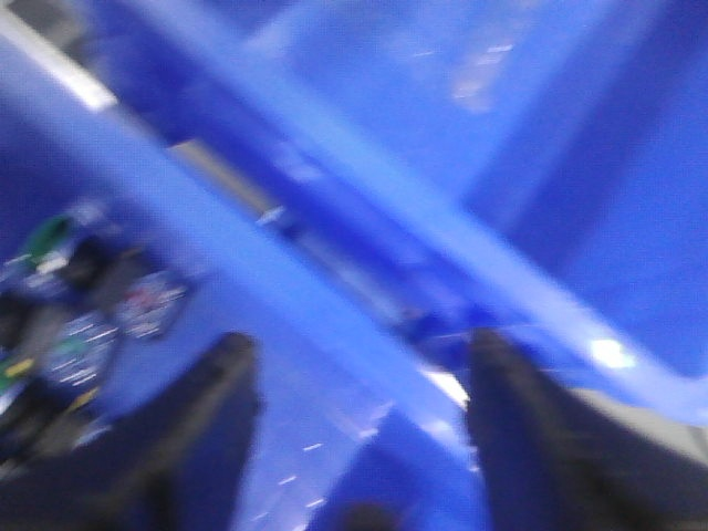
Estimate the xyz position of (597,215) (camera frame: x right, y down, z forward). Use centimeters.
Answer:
(17.3, -1.8, 38.8)

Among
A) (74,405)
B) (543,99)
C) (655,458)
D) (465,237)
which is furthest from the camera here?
(543,99)

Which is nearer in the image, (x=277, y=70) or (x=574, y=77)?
(x=277, y=70)

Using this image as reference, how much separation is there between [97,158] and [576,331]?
17.1 cm

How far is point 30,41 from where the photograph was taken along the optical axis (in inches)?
7.00

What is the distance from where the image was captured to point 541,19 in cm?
42.9

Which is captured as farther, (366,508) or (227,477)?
(366,508)

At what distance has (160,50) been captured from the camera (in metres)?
0.22

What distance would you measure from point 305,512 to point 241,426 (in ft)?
0.75

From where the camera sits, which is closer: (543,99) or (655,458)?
(655,458)

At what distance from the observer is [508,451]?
0.09m

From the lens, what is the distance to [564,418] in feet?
0.27

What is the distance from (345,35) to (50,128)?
24.8cm

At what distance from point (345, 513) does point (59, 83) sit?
0.26 meters

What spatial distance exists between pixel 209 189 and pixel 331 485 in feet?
0.68

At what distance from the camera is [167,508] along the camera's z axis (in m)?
0.07

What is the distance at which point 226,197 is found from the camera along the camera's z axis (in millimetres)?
180

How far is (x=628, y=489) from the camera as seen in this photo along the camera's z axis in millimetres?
61

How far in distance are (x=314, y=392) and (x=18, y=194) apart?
0.648 ft

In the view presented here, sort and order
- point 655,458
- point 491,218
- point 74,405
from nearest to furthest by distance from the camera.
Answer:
1. point 655,458
2. point 74,405
3. point 491,218

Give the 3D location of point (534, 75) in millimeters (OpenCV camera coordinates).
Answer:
(137, -126, 415)

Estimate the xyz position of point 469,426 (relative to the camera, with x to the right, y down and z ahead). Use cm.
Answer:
(2.6, 4.1, 12.1)

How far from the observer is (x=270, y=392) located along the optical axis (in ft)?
1.02
